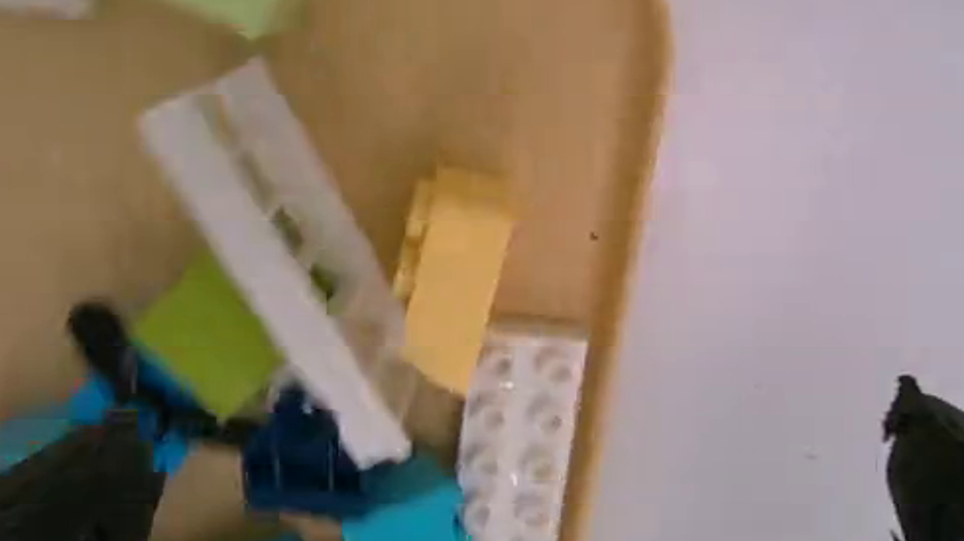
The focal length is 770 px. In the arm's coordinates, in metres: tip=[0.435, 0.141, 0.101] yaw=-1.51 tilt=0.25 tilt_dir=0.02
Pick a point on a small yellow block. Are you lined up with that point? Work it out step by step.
Small yellow block: pixel (463, 211)
Spot straight below the gripper: (515, 233)
Error right in the picture ~ -0.013 m
Error up in the picture ~ 0.006 m
Picture right, in the arm's axes = (cos(yaw), sin(yaw)) = (cos(-1.51), sin(-1.51)) = (0.061, -0.998)
Picture up, in the arm's axes = (-sin(yaw), cos(yaw)) = (0.998, 0.061)
Move = error right * picture right + error up * picture up = -0.013 * (0.061, -0.998) + 0.006 * (0.998, 0.061) = (0.005, 0.013) m
Target = tip + move = (0.435, 0.141) + (0.005, 0.013) = (0.440, 0.154) m
Length of the move = sqrt(0.005**2 + 0.013**2) = 0.014 m
Lined up (within 0.02 m)? 0.014 < 0.02, so yes
